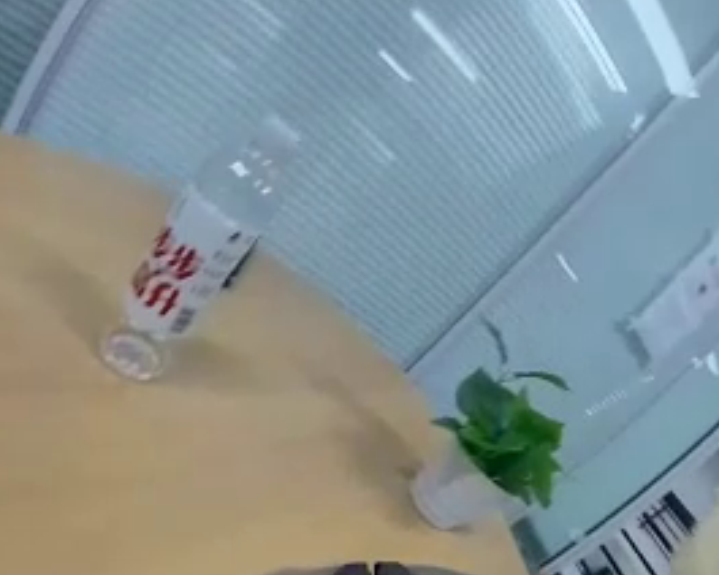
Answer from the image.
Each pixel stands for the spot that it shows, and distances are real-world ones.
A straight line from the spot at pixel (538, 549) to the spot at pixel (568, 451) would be 1.00 meters long.
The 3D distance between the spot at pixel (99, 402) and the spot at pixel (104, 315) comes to 0.11 meters.
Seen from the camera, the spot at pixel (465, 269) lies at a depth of 1.01 meters.
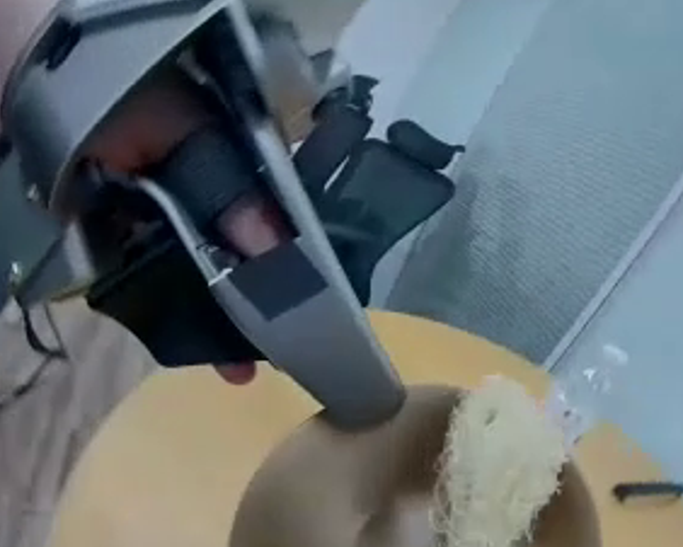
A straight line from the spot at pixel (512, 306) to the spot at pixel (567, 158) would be 0.57 meters long.
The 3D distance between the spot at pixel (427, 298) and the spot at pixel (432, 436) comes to 1.64 meters.
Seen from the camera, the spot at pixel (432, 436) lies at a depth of 0.13 meters.
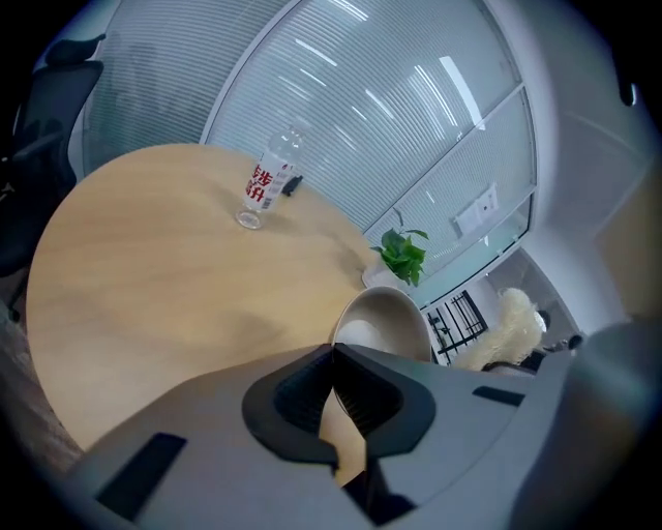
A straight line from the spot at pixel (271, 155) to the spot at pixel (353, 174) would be 0.67 meters long.
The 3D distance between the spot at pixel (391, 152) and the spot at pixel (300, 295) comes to 0.87 meters.
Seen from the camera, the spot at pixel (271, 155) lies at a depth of 0.22 meters.
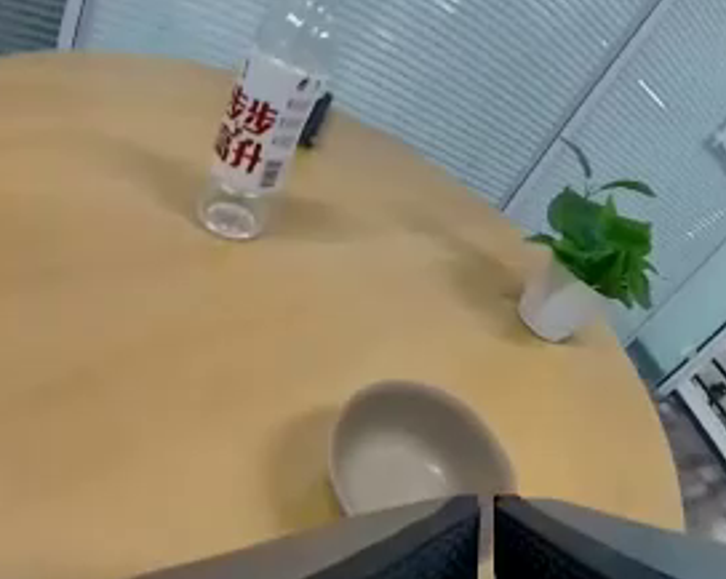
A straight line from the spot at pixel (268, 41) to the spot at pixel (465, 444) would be 0.32 meters long.
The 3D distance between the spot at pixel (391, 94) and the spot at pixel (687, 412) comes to 2.64 meters.
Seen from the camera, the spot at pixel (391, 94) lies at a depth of 0.84 meters.
